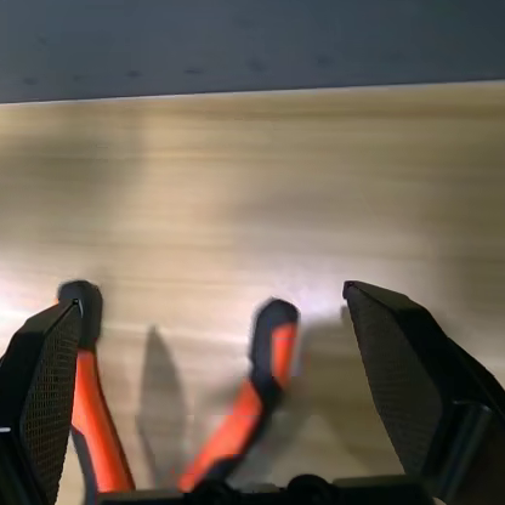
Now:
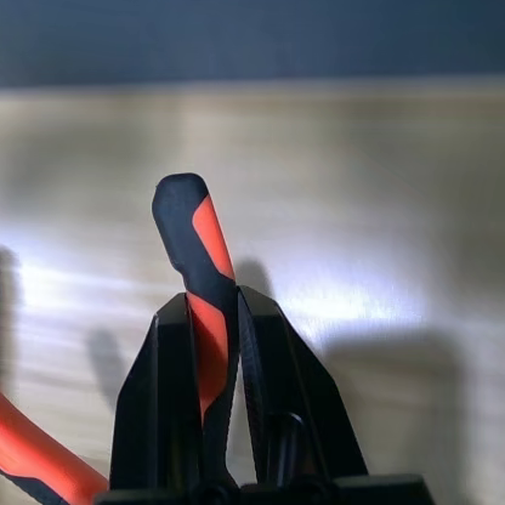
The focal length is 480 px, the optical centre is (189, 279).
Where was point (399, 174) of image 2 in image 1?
[394, 188]
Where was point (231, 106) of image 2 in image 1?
[200, 115]
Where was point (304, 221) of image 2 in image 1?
[288, 244]
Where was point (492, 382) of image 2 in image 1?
hidden
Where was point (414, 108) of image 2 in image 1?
[407, 114]
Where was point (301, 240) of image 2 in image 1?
[286, 267]
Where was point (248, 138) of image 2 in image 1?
[221, 152]
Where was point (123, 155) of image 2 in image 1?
[80, 174]
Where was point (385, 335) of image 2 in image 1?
hidden
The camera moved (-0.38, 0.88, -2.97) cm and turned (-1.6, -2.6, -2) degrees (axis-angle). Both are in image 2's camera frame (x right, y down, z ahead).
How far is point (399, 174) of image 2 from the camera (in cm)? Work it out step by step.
Same point in image 1: (394, 188)
Lens distortion: small
Corrected for the turn = (394, 188) rotated by (1.6, 2.6, 2) degrees = (425, 180)
Parallax in x = 425 − 399 = 26 px
Pixels from centre = 425 − 189 = 236 px
Depth = (focal length × move right − pixels from centre × move ahead) / parallax = (480 × (-0.38) − 236 × (-2.97)) / 26 = (-182.4 − (-700.92)) / 26 = 518.52 / 26 = 19.9 cm
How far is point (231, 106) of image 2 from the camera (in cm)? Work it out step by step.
Same point in image 1: (200, 115)
Lens distortion: small
Corrected for the turn = (200, 115) rotated by (1.6, 2.6, 2) degrees = (228, 100)
Parallax in y = 100 − 106 = -6 px, too small to triangulate
Estimated depth ≈ 23.4 cm
